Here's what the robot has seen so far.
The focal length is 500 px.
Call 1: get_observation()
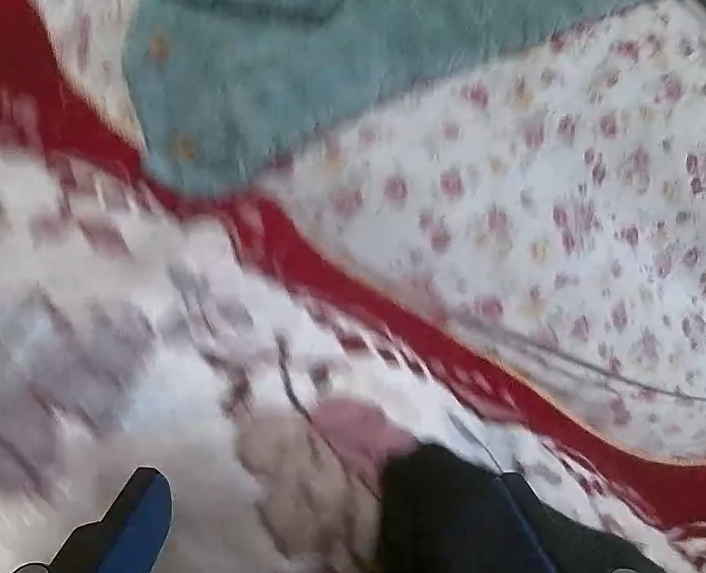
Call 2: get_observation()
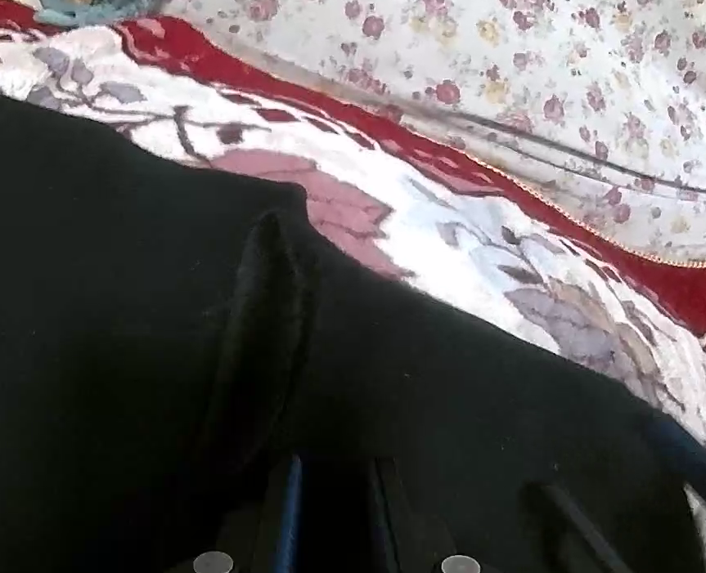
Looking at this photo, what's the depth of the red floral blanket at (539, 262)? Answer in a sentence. The red floral blanket at (539, 262) lies at roughly 0.301 m from the camera.
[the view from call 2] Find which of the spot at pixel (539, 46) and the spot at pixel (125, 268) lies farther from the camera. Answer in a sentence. Of the spot at pixel (539, 46) and the spot at pixel (125, 268), the one sitting further away is the spot at pixel (539, 46).
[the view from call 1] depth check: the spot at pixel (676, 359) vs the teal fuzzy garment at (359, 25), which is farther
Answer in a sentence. Between the teal fuzzy garment at (359, 25) and the spot at pixel (676, 359), the one that lies farther from the camera is the spot at pixel (676, 359).
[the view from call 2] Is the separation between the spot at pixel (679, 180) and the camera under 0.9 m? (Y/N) Y
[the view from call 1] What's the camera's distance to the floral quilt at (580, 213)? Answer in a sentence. The floral quilt at (580, 213) appears at a camera distance of 0.544 m.
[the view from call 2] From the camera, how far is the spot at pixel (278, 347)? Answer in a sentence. From where the picture was taken, the spot at pixel (278, 347) is about 0.127 m away.
